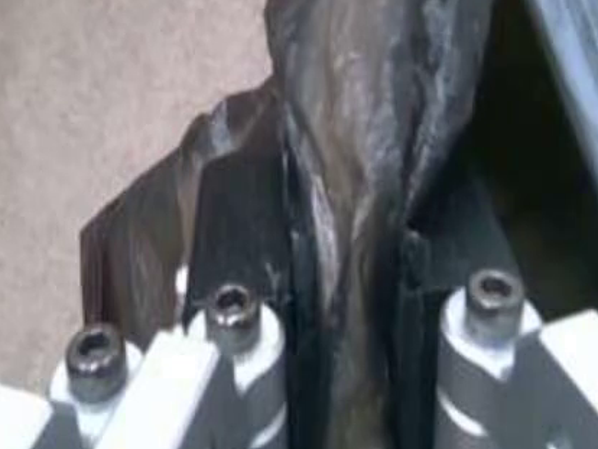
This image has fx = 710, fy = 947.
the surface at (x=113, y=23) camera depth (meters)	0.72
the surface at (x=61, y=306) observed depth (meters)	0.52
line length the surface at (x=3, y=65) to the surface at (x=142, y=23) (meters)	0.14
